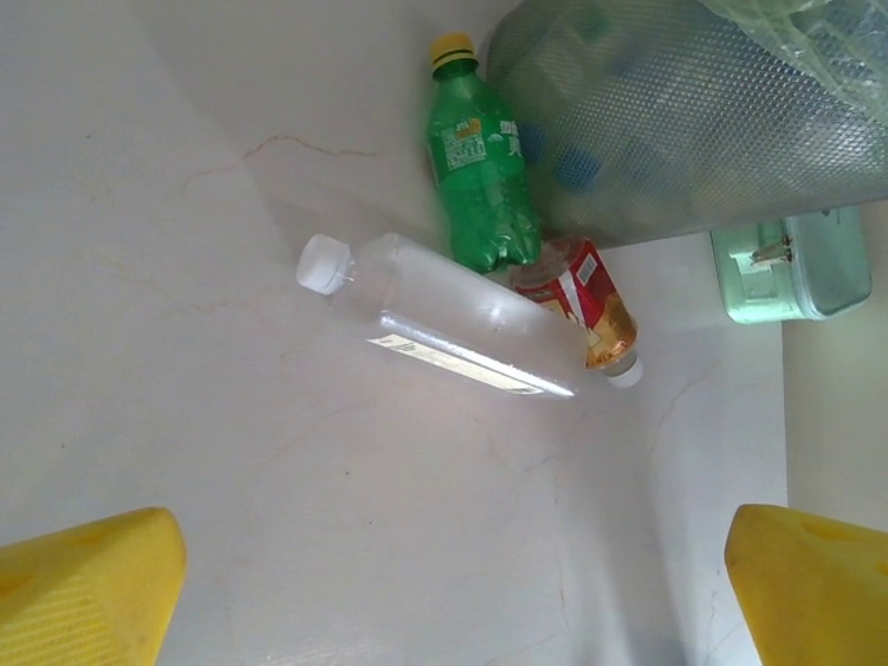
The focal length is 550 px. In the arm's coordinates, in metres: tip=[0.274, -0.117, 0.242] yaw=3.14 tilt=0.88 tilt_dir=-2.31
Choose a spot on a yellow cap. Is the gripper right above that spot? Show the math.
Yellow cap: at (451, 47)
Going straight down, the gripper lands at: (169, 461)
Offset right in the image ≈ 0.147 m
Offset up in the image ≈ 0.264 m
Image right, in the arm's axes = (cos(yaw), sin(yaw)) = (cos(3.14), sin(3.14)) = (-1.000, 0.002)
Image up, in the arm's axes = (-sin(yaw), cos(yaw)) = (-0.002, -1.000)
Move = offset right * image right + offset up * image up = 0.147 * (-1.000, 0.002) + 0.264 * (-0.002, -1.000) = (-0.148, -0.264) m
Target = tip + move = (0.274, -0.117) + (-0.148, -0.264) = (0.126, -0.381) m
Distance to move = sqrt((-0.148)^2 + (-0.264)^2) = 0.303 m
Lined up (within 0.02 m)? 0.303 >= 0.02, so no
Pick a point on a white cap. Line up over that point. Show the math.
White cap: at (325, 260)
Going straight down, the gripper lands at: (169, 461)
Offset right in the image ≈ 0.061 m
Offset up in the image ≈ 0.103 m
Image right, in the arm's axes = (cos(yaw), sin(yaw)) = (cos(3.14), sin(3.14)) = (-1.000, 0.002)
Image up, in the arm's axes = (-sin(yaw), cos(yaw)) = (-0.002, -1.000)
Move = offset right * image right + offset up * image up = 0.061 * (-1.000, 0.002) + 0.103 * (-0.002, -1.000) = (-0.061, -0.103) m
Target = tip + move = (0.274, -0.117) + (-0.061, -0.103) = (0.213, -0.220) m
Distance to move = sqrt((-0.061)^2 + (-0.103)^2) = 0.120 m
Lined up to begin with (within 0.02 m)? 0.120 >= 0.02, so no
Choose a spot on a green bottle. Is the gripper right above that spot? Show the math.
Green bottle: at (473, 132)
Going straight down, the gripper lands at: (169, 461)
Offset right in the image ≈ 0.153 m
Offset up in the image ≈ 0.199 m
Image right, in the arm's axes = (cos(yaw), sin(yaw)) = (cos(3.14), sin(3.14)) = (-1.000, 0.002)
Image up, in the arm's axes = (-sin(yaw), cos(yaw)) = (-0.002, -1.000)
Move = offset right * image right + offset up * image up = 0.153 * (-1.000, 0.002) + 0.199 * (-0.002, -1.000) = (-0.153, -0.199) m
Target = tip + move = (0.274, -0.117) + (-0.153, -0.199) = (0.121, -0.316) m
Distance to move = sqrt((-0.153)^2 + (-0.199)^2) = 0.251 m
Lined up (within 0.02 m)? 0.251 >= 0.02, so no
